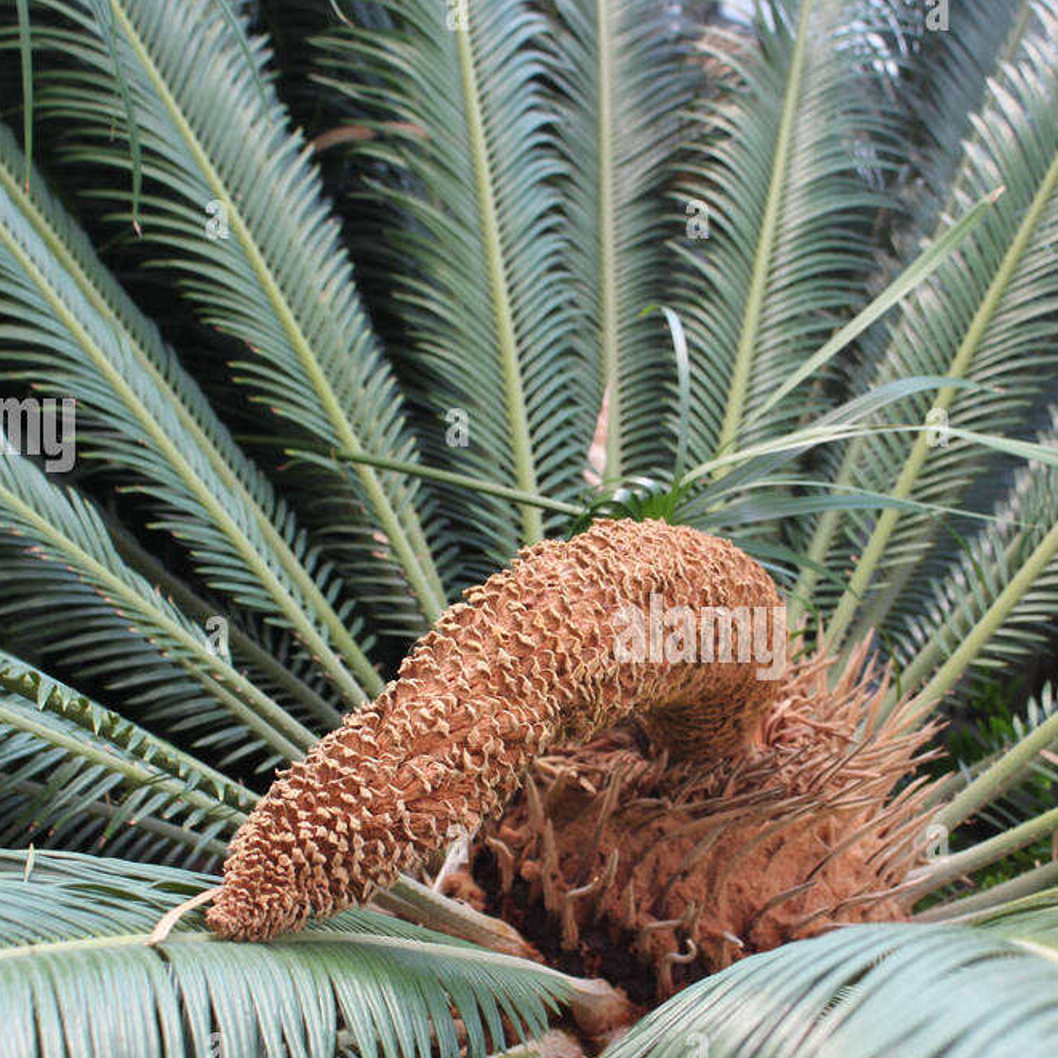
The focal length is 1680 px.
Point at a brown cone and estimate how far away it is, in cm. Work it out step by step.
Location: (496, 716)
Edges: (208, 908), (749, 557)
Span in the image = √((749 - 208)² + (908 - 557)²) = 645 px
Physical span ≈ 36.6 cm
Depth = focal length × physical span / span in the image = 1680 × 36.6 / 645 = 95.3 cm
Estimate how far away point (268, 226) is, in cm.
142.2
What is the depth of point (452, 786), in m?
0.937
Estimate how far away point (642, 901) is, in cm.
115.8
